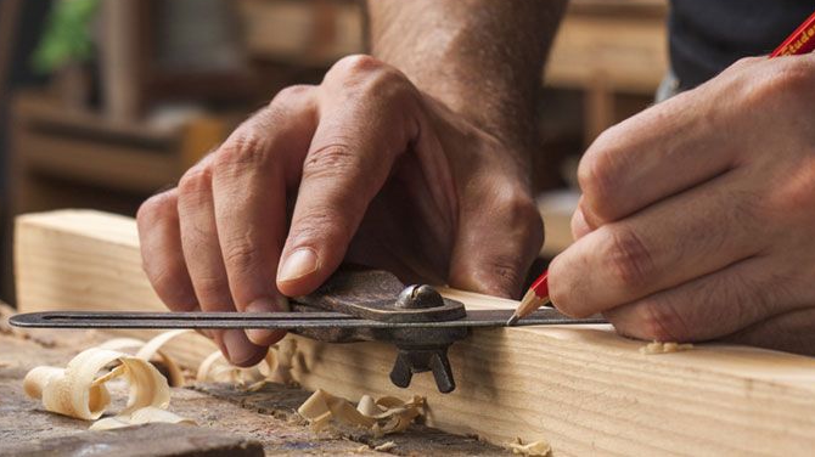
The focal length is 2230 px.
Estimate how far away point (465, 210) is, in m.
0.737
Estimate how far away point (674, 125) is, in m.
0.585
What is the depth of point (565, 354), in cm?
61.3
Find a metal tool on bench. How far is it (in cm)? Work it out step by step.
Position in the image: (338, 319)
Edges: (10, 319), (599, 319)
Apparent size = 599 - 10 = 589 px
Actual size ≈ 16.9 cm
Distance = focal length × actual size / apparent size = 2230 × 16.9 / 589 = 64.0 cm
